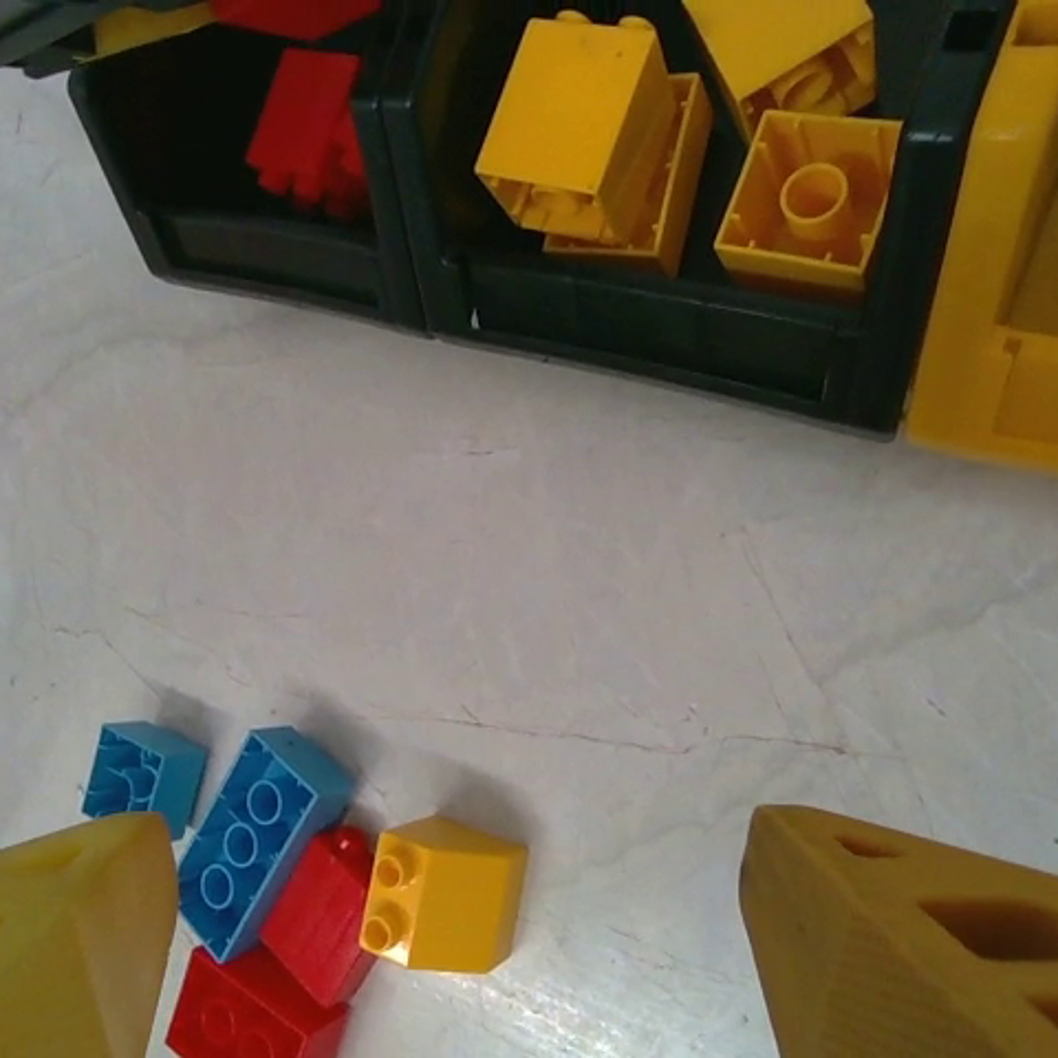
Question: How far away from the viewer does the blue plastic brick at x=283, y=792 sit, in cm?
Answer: 25.7 cm.

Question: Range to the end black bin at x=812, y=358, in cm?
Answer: 18.2 cm.

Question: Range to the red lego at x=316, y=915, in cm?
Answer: 25.3 cm.

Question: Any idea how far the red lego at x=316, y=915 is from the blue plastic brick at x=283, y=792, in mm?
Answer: 37 mm.

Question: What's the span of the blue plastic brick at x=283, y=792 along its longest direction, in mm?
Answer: 67 mm.

